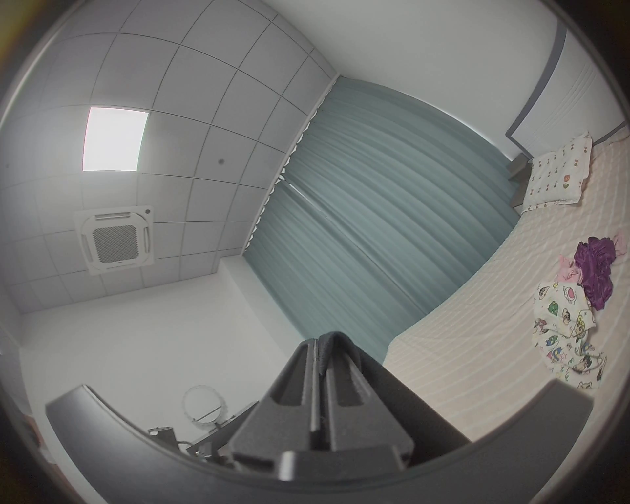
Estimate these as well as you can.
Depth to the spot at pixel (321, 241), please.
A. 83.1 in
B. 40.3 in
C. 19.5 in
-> A
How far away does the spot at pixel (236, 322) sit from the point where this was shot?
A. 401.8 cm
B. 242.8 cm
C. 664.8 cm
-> B
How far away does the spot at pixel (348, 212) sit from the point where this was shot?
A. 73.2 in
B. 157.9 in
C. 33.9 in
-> A
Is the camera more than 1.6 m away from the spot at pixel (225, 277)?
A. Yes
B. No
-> A
